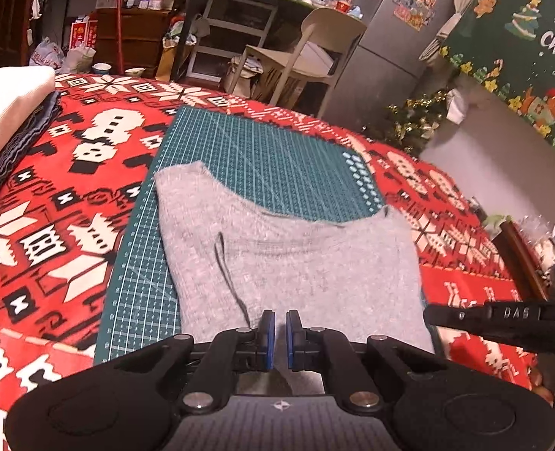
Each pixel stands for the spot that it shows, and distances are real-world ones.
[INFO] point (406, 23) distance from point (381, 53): 26.6 cm
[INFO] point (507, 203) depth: 98.2 cm
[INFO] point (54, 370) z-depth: 11.4 cm
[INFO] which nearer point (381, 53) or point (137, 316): point (137, 316)
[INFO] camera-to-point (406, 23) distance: 122.6 cm
